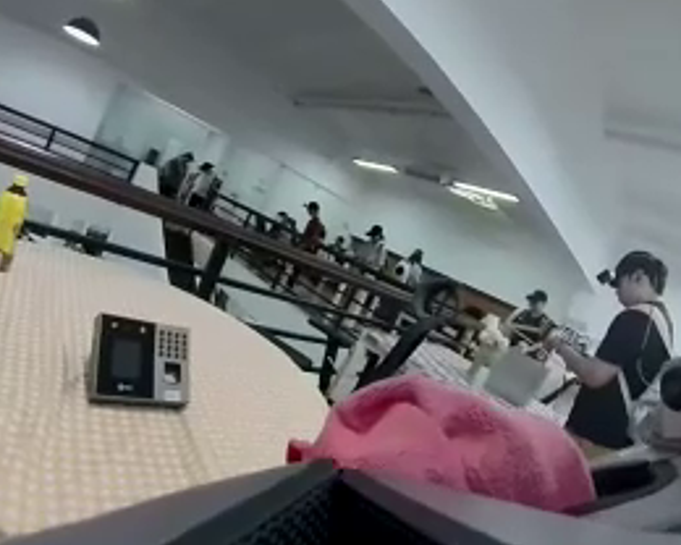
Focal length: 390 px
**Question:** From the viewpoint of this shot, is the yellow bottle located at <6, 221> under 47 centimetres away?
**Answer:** No

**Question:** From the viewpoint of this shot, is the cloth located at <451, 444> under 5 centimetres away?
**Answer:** No

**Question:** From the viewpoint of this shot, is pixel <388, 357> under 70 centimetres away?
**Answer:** No

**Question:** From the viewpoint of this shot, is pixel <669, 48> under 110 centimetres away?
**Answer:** No

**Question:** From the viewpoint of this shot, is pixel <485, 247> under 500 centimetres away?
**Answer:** No

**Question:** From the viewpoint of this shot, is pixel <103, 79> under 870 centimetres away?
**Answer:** Yes

